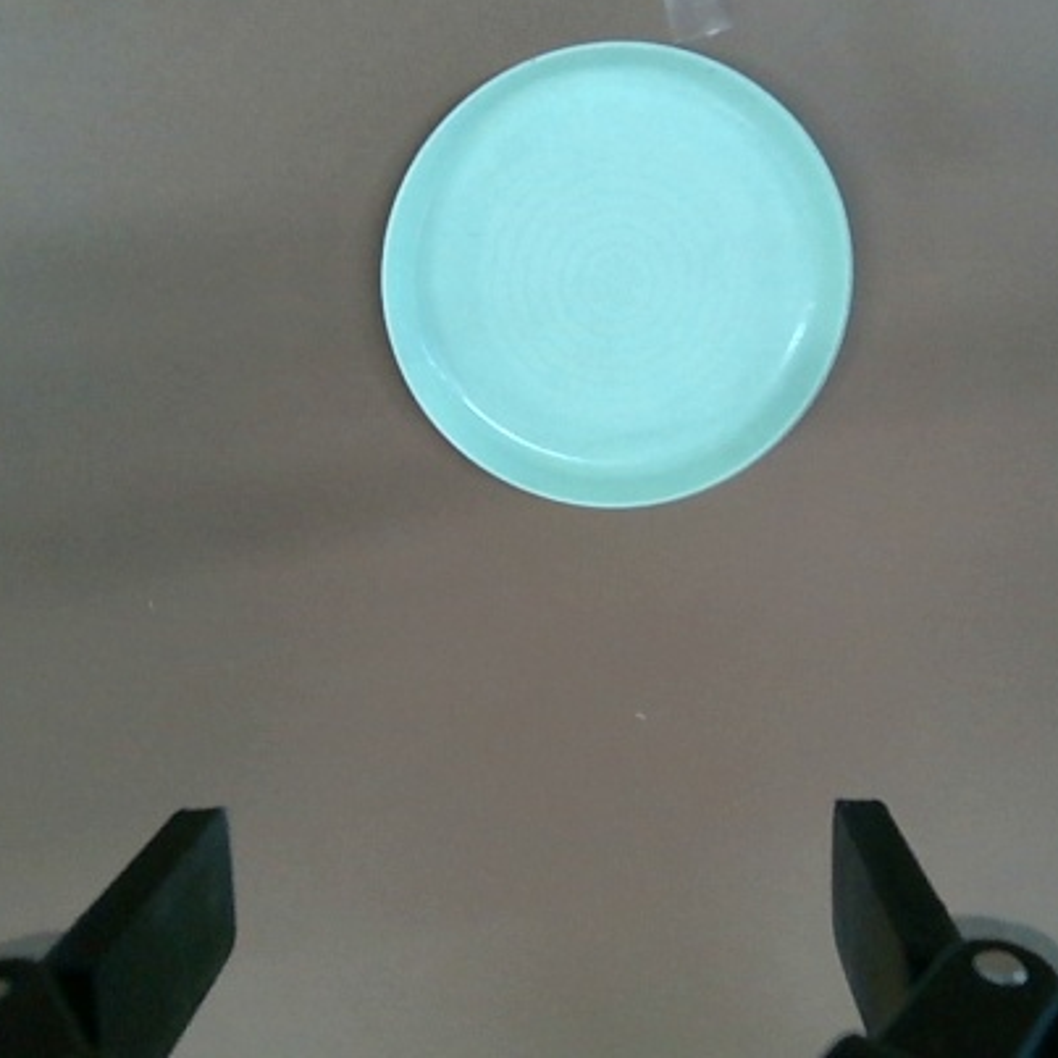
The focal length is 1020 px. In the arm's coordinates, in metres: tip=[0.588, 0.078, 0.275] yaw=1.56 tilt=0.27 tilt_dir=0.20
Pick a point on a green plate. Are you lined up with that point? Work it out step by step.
Green plate: pixel (618, 276)
Spot straight below the gripper: (536, 361)
Gap right in the picture ≈ 0.036 m
Gap up in the picture ≈ 0.034 m
Picture right, in the arm's axes = (cos(yaw), sin(yaw)) = (cos(1.56), sin(1.56)) = (0.011, 1.000)
Picture up, in the arm's axes = (-sin(yaw), cos(yaw)) = (-1.000, 0.011)
Move = gap right × picture right + gap up × picture up = 0.036 × (0.011, 1.000) + 0.034 × (-1.000, 0.011) = (-0.034, 0.036) m
Goal = tip + move = (0.588, 0.078) + (-0.034, 0.036) = (0.554, 0.114) m
Distance to move = √((-0.034)² + 0.036²) = 0.050 m
Lined up (within 0.02 m)? 0.050 ≥ 0.02, so no
